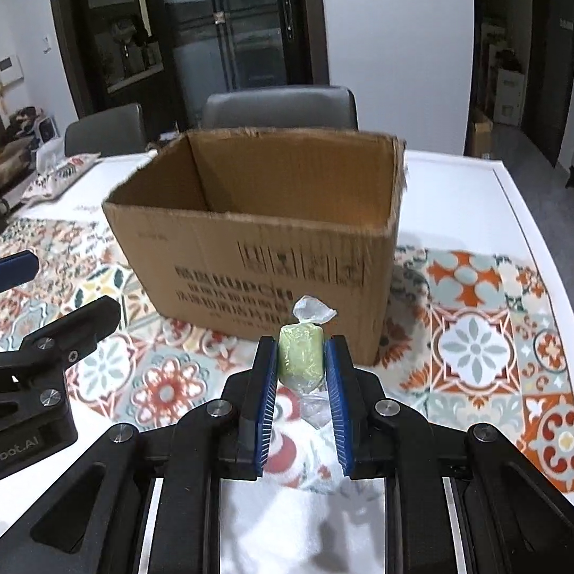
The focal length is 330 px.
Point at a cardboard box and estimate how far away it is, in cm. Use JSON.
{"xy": [236, 224], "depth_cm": 19.5}
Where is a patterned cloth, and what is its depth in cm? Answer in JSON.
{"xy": [469, 346], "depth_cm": 27.4}
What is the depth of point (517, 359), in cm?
25.2
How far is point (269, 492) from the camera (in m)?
0.20
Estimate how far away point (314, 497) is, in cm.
19.2
